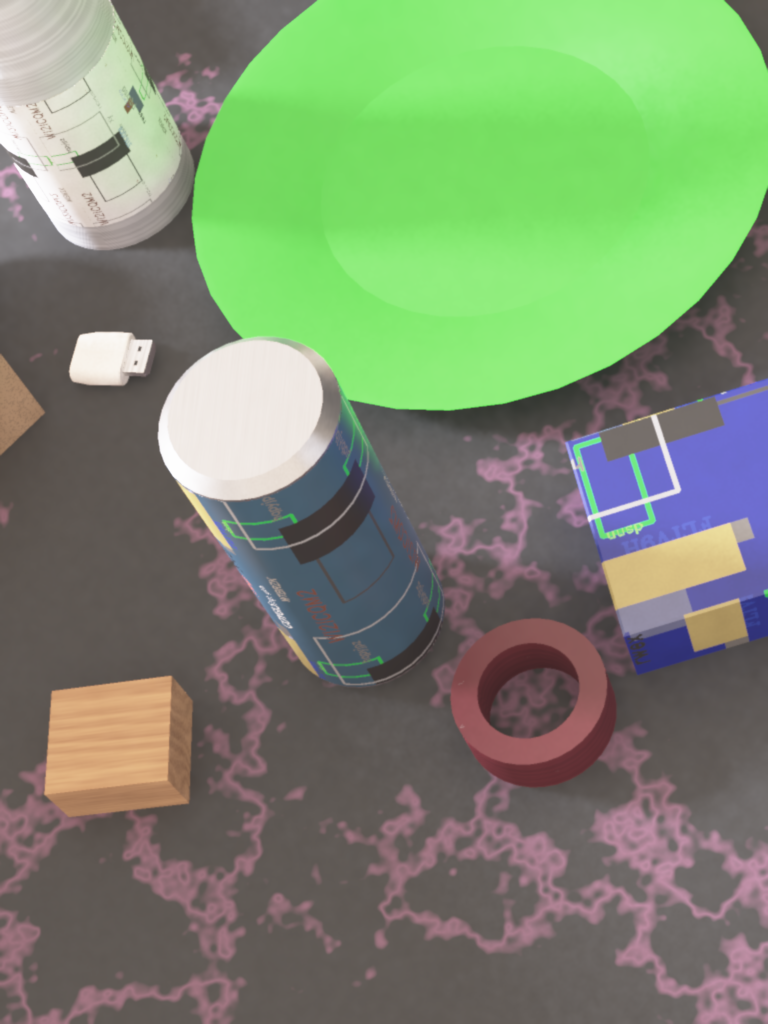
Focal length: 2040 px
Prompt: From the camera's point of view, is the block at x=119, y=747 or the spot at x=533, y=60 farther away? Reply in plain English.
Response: Between the block at x=119, y=747 and the spot at x=533, y=60, the one that lies farther from the camera is the spot at x=533, y=60.

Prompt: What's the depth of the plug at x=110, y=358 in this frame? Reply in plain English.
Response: From the viewpoint of this photo, the plug at x=110, y=358 is 29.3 in away.

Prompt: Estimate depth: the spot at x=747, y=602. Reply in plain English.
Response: The image puts the spot at x=747, y=602 at a depth of 24.1 in.

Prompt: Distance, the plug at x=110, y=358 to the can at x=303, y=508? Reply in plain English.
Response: The plug at x=110, y=358 and the can at x=303, y=508 are 8.1 in apart.

